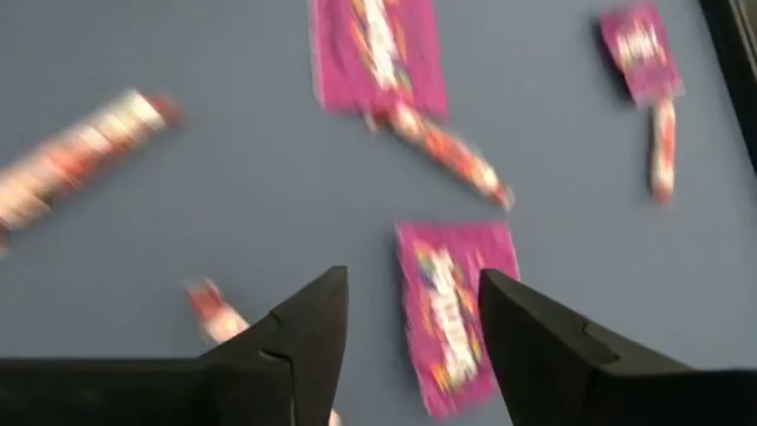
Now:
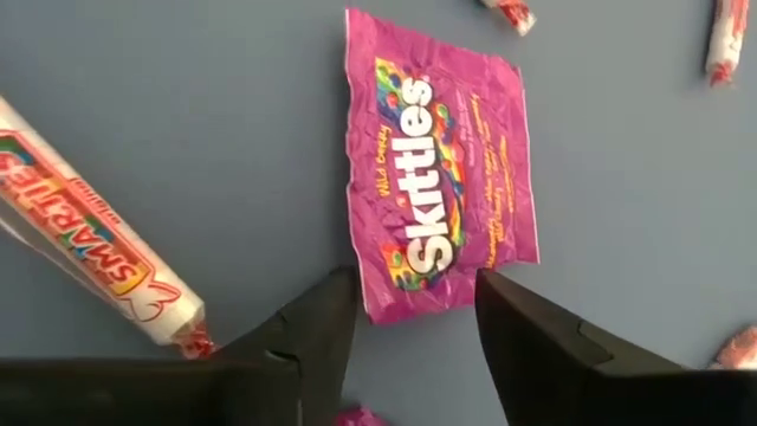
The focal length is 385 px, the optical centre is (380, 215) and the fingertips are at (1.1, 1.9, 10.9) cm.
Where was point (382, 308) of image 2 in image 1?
[436, 406]
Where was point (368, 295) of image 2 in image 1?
[427, 399]
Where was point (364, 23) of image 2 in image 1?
[410, 233]
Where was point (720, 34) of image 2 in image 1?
[657, 158]
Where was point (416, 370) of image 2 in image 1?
out of view
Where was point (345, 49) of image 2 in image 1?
[401, 251]
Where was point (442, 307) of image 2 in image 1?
[473, 401]
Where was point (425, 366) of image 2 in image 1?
out of view
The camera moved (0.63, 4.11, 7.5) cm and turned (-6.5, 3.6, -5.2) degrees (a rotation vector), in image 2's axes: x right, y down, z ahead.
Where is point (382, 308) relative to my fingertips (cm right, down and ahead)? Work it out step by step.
In image 1: (436, 406)
Lens distortion: small
With the camera's turn undone = (436, 406) rotated by (6.5, -3.6, 5.2) degrees = (395, 356)
Shift in y = 356 - 308 = 48 px
Pixels from centre = 356 - 215 = 141 px
Depth = (focal length × move down - pixels from centre × move ahead) / shift = (385 × 4.11 - 141 × 7.5) / 48 = (1582.35 - 1057.5) / 48 = 524.85 / 48 = 10.9 cm
Right of the camera = (x - centre x) × depth / focal length = (382 - 380) × 10.9 / 385 = 0.1 cm
Down from the camera = (y - centre y) × depth / focal length = (308 - 215) × 10.9 / 385 = 2.6 cm
From the fingertips = (right, down, depth) - fingertips = (0.1, 2.6, 10.9) - (1.1, 1.9, 10.9) = (-1.0, 0.7, 0.0) cm
Would the fingertips close on that exact spot? yes
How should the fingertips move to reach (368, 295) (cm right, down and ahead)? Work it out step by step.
In image 1: (427, 399)
Lens distortion: small
With the camera's turn undone = (427, 399) rotated by (6.5, -3.6, 5.2) degrees = (387, 349)
Shift in y = 349 - 295 = 54 px
Pixels from centre = 349 - 215 = 134 px
Depth = (focal length × move down - pixels from centre × move ahead) / shift = (385 × 4.11 - 134 × 7.5) / 54 = (1582.35 - 1005) / 54 = 577.35 / 54 = 10.7 cm
Right of the camera = (x - centre x) × depth / focal length = (368 - 380) × 10.7 / 385 = -0.3 cm
Down from the camera = (y - centre y) × depth / focal length = (295 - 215) × 10.7 / 385 = 2.2 cm
From the fingertips = (right, down, depth) - fingertips = (-0.3, 2.2, 10.7) - (1.1, 1.9, 10.9) = (-1.4, 0.3, -0.2) cm
Would the fingertips close on that exact spot? yes
